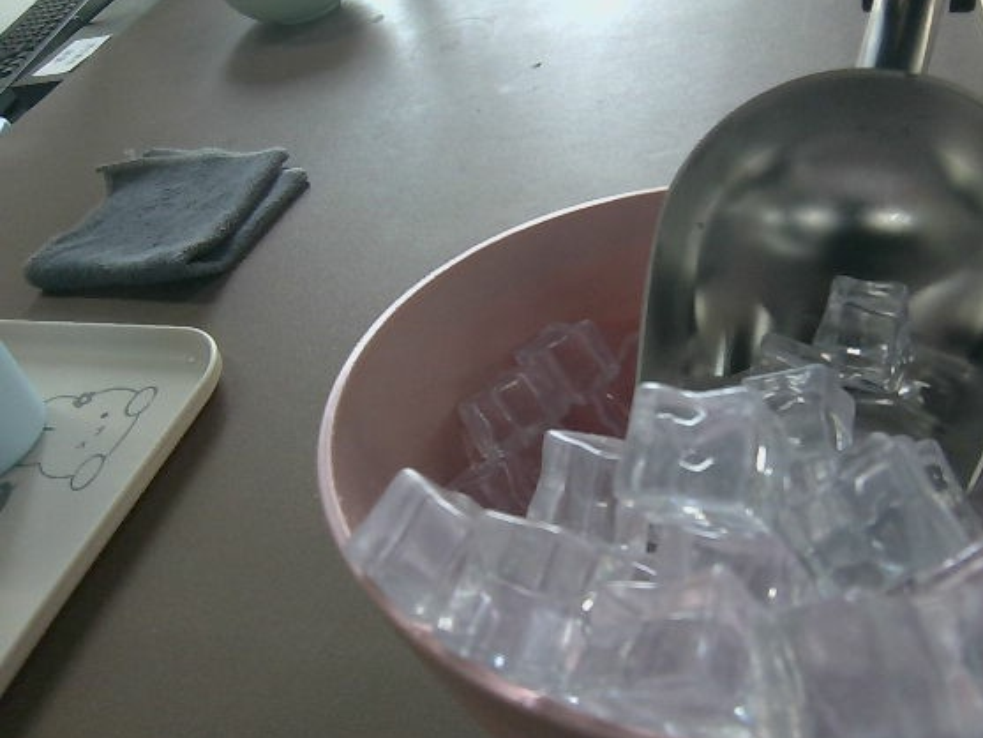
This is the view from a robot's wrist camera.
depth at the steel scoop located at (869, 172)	22 cm
